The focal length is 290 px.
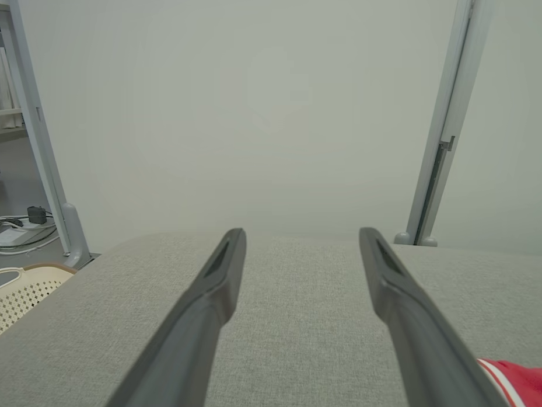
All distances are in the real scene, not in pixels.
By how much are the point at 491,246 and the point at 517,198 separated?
0.142 metres

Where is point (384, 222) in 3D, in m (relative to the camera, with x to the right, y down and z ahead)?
(0.308, 0.052, 0.736)

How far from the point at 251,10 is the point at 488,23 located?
0.495 metres

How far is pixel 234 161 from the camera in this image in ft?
2.483

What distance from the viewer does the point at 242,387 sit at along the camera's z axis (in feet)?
0.724

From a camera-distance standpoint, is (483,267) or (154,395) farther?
(483,267)

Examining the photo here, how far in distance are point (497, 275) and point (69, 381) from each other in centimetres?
48.8

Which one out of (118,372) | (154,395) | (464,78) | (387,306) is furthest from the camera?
(464,78)

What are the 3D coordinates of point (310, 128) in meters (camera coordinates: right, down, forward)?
(0.099, -0.181, 0.689)

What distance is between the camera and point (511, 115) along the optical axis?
0.566 m

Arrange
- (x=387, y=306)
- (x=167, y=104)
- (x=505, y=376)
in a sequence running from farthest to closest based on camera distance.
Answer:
(x=167, y=104), (x=505, y=376), (x=387, y=306)

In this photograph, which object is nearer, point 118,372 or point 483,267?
point 118,372

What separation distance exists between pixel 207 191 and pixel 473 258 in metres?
0.640

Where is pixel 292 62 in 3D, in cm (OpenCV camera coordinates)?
(5.0, -31.5, 64.5)

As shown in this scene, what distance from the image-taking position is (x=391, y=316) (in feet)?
0.239

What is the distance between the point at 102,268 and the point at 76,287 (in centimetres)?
4.2

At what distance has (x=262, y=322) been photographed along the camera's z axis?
0.281m

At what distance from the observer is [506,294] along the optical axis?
0.301 metres

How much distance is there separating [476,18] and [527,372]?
0.663 meters

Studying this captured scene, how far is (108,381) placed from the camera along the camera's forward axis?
0.235 metres

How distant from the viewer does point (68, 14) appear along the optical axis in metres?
0.700

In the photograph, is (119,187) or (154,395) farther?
(119,187)
